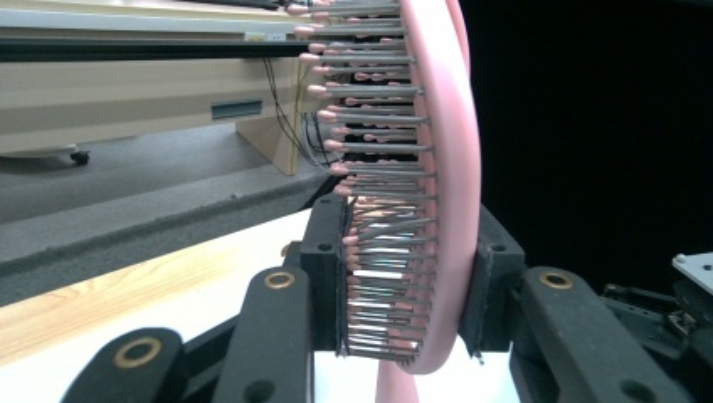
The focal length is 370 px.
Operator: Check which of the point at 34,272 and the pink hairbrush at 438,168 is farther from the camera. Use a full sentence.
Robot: Looking at the point at 34,272 and the pink hairbrush at 438,168, the one further back is the point at 34,272.
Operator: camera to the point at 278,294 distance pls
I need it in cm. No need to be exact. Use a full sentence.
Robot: Along the camera's viewing axis, the point at 278,294 is 7 centimetres out.
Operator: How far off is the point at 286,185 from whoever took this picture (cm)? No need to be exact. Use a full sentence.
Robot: Seen from the camera, the point at 286,185 lies at a depth of 176 centimetres.
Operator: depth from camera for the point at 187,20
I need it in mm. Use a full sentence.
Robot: The z-distance from the camera to the point at 187,20 is 1164 millimetres.
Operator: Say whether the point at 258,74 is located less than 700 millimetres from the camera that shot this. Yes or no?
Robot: No.
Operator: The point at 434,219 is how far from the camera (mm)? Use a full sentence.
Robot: Along the camera's viewing axis, the point at 434,219 is 80 millimetres out.
